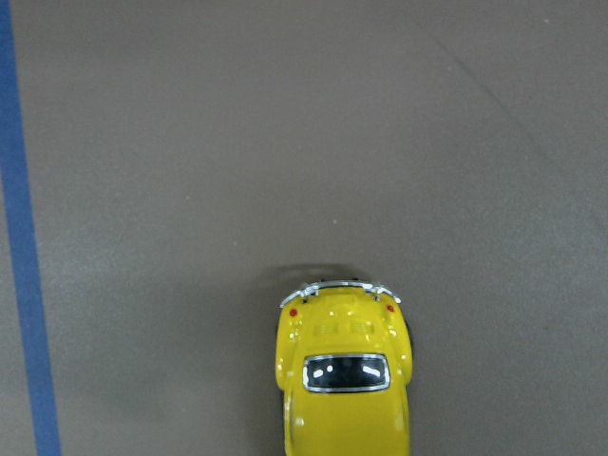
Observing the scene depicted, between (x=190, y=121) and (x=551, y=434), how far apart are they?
18.2cm

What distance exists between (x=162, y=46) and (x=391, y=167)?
0.090 m

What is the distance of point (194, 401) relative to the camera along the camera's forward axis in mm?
172

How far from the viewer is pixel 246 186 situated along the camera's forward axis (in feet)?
0.520

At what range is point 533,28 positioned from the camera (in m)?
0.149

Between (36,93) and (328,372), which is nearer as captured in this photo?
(328,372)

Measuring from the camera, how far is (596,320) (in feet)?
0.539

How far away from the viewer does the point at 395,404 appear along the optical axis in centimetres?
13.2

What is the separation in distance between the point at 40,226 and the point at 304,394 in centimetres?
11.4

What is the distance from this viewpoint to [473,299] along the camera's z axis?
164 mm

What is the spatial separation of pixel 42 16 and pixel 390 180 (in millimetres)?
133

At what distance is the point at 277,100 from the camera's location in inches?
6.05

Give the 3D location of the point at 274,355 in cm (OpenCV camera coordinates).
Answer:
(-1.1, 4.9, 16.8)

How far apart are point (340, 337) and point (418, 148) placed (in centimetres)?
7.1

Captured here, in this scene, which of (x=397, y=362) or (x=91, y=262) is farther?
(x=91, y=262)

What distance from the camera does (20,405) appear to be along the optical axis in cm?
17.3

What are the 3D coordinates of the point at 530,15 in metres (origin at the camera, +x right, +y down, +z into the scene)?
(0.077, -0.072, 0.148)

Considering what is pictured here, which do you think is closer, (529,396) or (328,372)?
(328,372)

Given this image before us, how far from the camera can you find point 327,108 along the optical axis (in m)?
0.154

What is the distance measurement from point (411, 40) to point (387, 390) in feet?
0.377

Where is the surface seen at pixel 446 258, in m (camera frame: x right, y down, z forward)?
(0.053, 0.012, 0.161)
